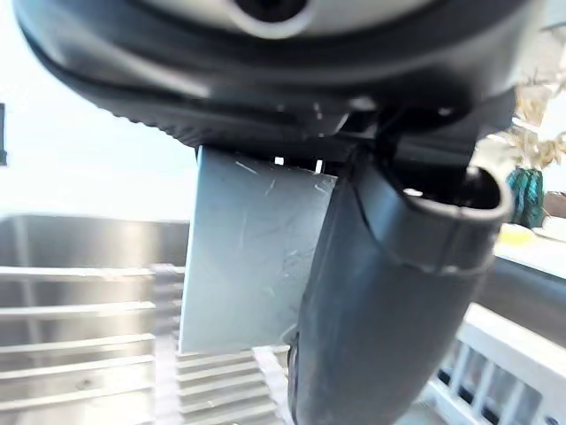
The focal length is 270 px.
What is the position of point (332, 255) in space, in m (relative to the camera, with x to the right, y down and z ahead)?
(0.008, 0.008, 0.062)

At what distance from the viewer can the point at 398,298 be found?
0.181ft

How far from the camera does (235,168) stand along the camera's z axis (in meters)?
0.081

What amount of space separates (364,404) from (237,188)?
67mm

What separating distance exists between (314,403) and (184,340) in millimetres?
43

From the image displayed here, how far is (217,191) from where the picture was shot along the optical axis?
8.0cm

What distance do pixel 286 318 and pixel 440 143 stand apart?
0.219ft

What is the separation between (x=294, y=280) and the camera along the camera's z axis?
0.087m

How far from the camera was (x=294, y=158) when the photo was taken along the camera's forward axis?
0.083 m

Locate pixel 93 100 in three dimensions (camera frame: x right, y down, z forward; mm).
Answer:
(-40, -24, 53)

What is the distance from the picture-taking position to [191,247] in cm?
8.0

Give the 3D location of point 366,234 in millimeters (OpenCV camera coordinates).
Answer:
(14, 2, 54)

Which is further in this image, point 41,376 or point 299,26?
point 41,376

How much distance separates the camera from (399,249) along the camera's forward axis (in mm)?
52

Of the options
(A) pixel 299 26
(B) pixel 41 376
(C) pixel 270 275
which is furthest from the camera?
(B) pixel 41 376

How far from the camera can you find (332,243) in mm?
62

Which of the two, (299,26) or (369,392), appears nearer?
(299,26)

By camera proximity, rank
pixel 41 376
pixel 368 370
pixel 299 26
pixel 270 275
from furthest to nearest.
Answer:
pixel 41 376 → pixel 270 275 → pixel 368 370 → pixel 299 26

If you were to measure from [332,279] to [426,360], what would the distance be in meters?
0.027

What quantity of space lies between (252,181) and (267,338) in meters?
0.052

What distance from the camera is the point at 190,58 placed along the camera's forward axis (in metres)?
0.045

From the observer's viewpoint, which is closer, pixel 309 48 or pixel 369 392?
pixel 309 48
